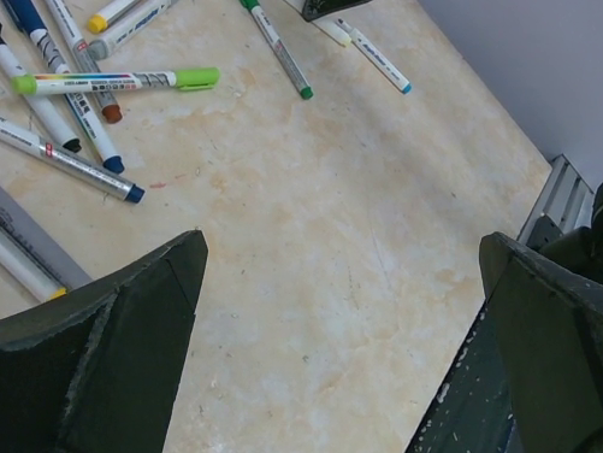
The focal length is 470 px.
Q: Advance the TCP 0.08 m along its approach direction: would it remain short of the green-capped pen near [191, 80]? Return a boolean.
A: true
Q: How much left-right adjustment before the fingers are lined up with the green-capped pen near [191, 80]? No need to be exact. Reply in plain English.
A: It's 0.11 m left.
